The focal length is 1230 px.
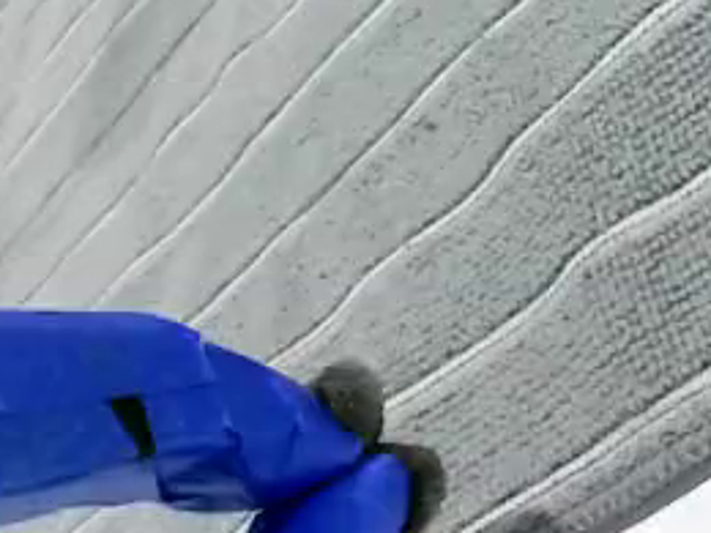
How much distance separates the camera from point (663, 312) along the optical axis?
0.148 m

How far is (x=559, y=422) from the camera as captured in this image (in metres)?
0.156

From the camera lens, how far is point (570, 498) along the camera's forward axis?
0.497 feet

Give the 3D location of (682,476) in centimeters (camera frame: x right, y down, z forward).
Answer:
(3.8, 2.4, 14.0)

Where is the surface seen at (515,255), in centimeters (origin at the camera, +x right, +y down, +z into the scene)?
(2.2, -0.2, 17.2)

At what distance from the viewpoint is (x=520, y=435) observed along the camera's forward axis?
161 millimetres

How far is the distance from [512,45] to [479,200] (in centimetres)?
2.4

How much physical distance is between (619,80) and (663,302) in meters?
0.034

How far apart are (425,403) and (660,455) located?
44mm

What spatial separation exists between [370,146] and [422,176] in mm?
17

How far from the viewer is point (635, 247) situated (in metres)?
0.155

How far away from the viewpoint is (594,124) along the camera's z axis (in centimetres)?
16.7

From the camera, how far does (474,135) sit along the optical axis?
18.7 centimetres

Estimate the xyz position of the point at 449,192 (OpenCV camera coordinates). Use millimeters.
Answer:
(14, -11, 188)

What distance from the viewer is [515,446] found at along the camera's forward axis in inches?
6.35

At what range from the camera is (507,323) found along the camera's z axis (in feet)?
0.556
